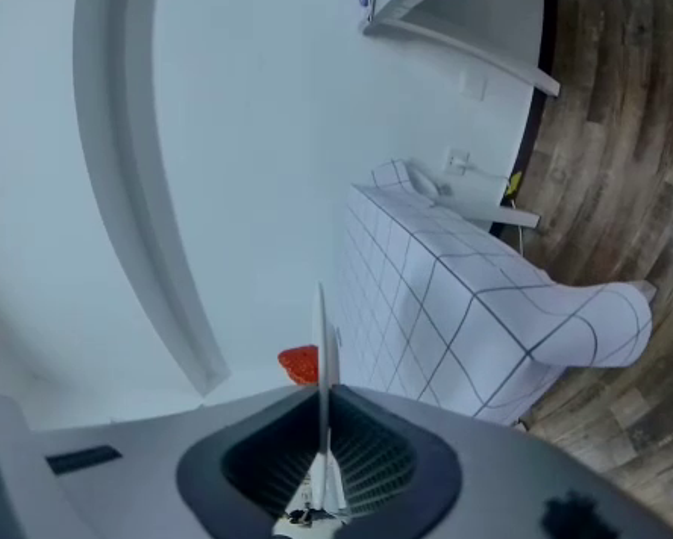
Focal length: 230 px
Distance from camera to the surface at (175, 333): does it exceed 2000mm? No.
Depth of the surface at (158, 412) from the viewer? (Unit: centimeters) 93.9cm.
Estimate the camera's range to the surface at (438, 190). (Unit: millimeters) 733mm.
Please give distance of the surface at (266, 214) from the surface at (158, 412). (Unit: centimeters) 125.3cm.
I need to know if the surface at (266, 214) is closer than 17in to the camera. No.
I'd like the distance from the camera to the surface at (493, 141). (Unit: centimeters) 65.0cm.
